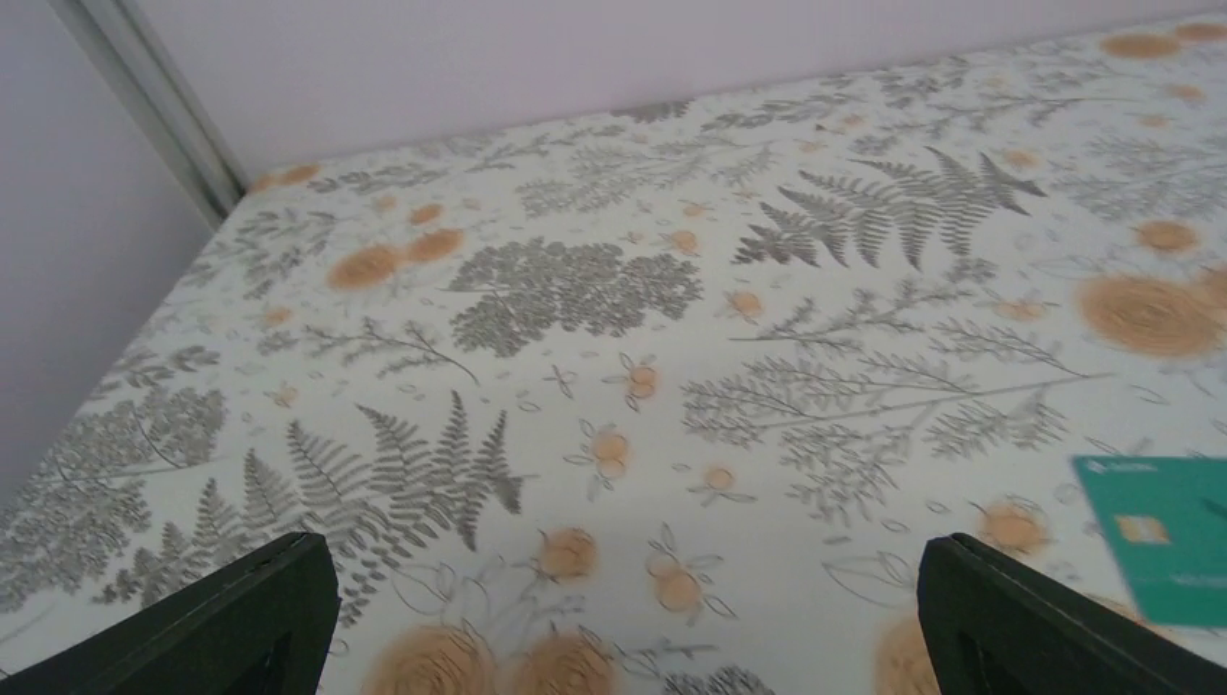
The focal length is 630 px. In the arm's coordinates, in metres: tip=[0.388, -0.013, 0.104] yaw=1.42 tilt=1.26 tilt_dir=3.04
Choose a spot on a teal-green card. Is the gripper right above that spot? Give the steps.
Teal-green card: at (1156, 495)
Spot straight below the gripper: below the image
Offset right in the image ≈ 0.148 m
Offset up in the image ≈ 0.062 m
Image right, in the arm's axes = (cos(yaw), sin(yaw)) = (cos(1.42), sin(1.42)) = (0.150, 0.989)
Image up, in the arm's axes = (-sin(yaw), cos(yaw)) = (-0.989, 0.150)
Move = offset right · image right + offset up · image up = 0.148 · (0.150, 0.989) + 0.062 · (-0.989, 0.150) = (-0.039, 0.156) m
Target = tip + move = (0.388, -0.013) + (-0.039, 0.156) = (0.349, 0.143) m
Length of the move = √((-0.039)² + 0.156²) = 0.161 m
Lined up (within 0.02 m)? 0.161 ≥ 0.02, so no
